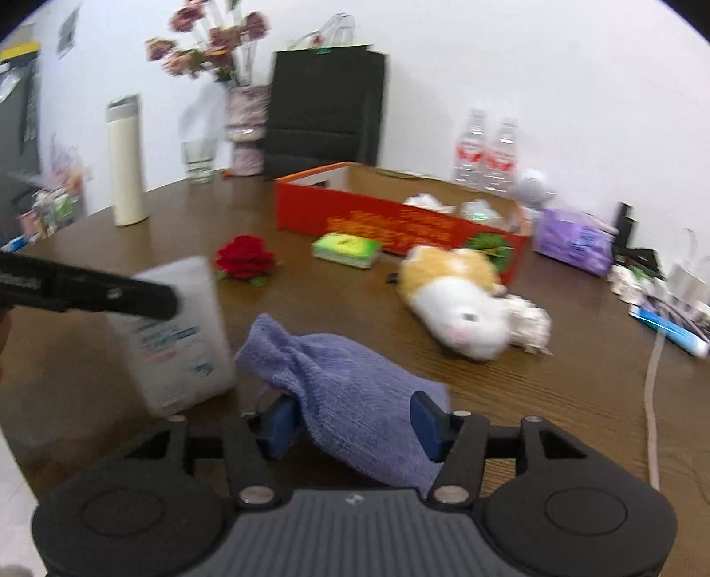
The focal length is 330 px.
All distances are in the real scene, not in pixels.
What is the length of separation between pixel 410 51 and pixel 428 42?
0.046 m

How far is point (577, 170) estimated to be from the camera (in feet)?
1.733

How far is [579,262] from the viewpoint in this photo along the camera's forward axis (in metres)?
0.455

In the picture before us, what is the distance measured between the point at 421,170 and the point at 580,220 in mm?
369

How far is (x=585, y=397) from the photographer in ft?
0.751

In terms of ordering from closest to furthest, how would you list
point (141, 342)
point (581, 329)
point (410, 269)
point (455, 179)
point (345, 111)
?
point (141, 342)
point (410, 269)
point (581, 329)
point (345, 111)
point (455, 179)

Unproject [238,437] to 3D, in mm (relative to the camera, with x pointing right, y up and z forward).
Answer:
(-30, -31, 79)

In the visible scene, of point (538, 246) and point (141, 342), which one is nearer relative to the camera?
point (141, 342)

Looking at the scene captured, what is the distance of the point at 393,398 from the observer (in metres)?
0.148

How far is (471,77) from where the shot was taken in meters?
0.523

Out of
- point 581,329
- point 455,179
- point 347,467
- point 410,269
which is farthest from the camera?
point 455,179

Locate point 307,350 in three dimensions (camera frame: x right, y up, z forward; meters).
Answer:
(-0.023, -0.015, 0.158)

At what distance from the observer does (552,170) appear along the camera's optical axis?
1.820 feet

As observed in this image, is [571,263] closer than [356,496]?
No

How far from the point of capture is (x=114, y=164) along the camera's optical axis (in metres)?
0.387

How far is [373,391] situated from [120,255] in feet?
1.357

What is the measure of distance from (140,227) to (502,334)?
20.96 inches

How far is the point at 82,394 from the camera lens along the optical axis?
181 mm

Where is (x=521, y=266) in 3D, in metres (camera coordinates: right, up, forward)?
(0.244, 0.078, 0.436)

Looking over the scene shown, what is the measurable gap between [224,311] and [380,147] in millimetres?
594

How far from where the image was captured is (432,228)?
1.179 ft

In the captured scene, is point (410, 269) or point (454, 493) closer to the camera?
point (454, 493)

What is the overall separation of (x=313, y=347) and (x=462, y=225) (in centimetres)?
26.0
